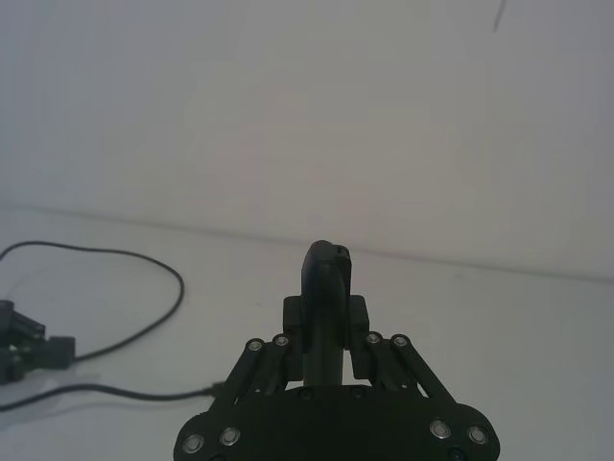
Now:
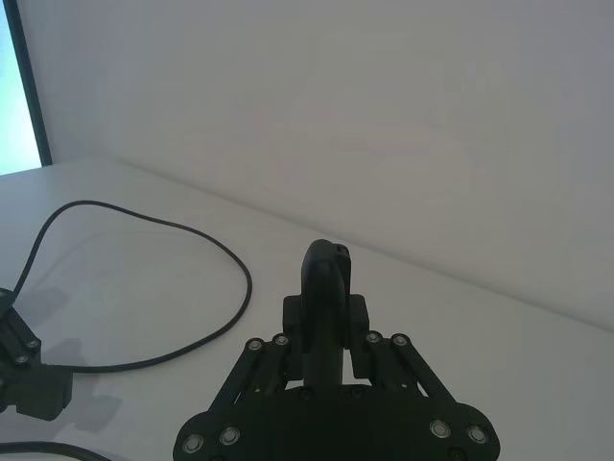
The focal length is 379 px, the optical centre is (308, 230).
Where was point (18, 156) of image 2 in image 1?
out of view
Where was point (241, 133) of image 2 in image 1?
[150, 165]
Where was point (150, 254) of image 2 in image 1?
[89, 277]
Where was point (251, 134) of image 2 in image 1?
[159, 164]
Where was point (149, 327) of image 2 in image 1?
[107, 329]
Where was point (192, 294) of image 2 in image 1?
[136, 299]
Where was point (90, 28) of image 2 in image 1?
out of view
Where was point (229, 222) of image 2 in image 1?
[154, 241]
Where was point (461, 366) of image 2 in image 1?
hidden
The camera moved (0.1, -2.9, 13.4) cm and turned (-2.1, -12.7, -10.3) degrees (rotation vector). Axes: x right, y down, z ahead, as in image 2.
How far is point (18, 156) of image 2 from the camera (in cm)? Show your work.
Match in image 1: out of view, so can't triangulate
Depth by eye ≈ 107.4 cm
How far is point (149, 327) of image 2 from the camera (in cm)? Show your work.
Match in image 1: (107, 329)
Lens distortion: small
Without the rotation = (107, 329) rotated by (2.1, 12.7, 10.3) degrees = (194, 280)
Parallax in y = 280 − 327 = -47 px
Pixels from centre = 280 − 230 = 50 px
Depth = (focal length × move down − pixels from centre × move ahead) ÷ parallax = (379 × (-2.9) − 50 × 13.4) ÷ (-47) = (-1099.1 − 670) ÷ (-47) = -1769.1 ÷ (-47) = 37.6 cm
